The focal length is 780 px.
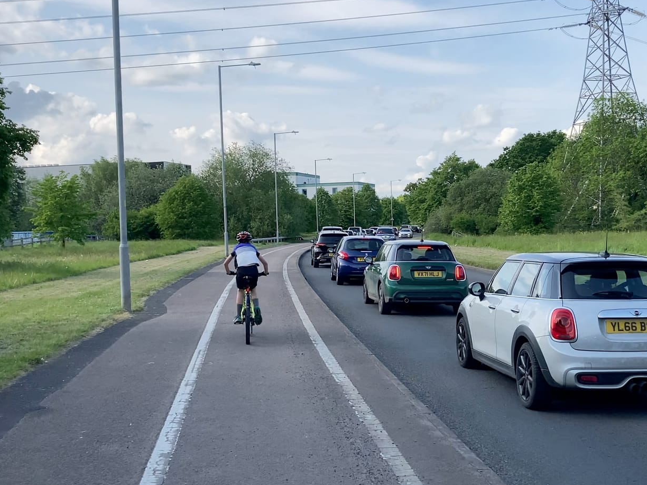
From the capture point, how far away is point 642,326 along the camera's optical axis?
6.64 meters

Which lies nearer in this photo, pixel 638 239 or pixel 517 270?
pixel 517 270

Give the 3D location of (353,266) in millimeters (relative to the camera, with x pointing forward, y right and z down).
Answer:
(23615, 934, 717)

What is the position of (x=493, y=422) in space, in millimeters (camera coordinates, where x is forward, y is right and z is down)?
(6635, 1478, 1567)

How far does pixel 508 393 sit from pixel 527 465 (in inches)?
101

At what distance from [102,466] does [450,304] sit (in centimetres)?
1105

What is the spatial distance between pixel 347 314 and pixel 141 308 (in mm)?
4575

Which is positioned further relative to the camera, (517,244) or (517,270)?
(517,244)

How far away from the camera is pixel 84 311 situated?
15869 millimetres

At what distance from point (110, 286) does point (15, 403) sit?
15918 millimetres

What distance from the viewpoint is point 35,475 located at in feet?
17.8

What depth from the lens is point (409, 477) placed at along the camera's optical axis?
5103 mm

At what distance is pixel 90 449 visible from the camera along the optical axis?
608 centimetres

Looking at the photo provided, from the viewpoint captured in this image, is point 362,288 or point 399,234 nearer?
point 362,288

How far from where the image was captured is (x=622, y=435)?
6.14m

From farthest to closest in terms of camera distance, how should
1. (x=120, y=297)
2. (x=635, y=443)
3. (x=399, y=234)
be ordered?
(x=399, y=234) > (x=120, y=297) > (x=635, y=443)

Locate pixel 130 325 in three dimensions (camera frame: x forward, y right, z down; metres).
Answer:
(14.29, -3.45, 1.49)

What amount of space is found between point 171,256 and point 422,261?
36.2 m

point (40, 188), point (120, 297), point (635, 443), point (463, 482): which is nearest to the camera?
point (463, 482)

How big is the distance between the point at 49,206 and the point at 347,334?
42372 millimetres

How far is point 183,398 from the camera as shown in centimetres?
792

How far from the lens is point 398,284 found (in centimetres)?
1520

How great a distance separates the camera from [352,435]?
247 inches
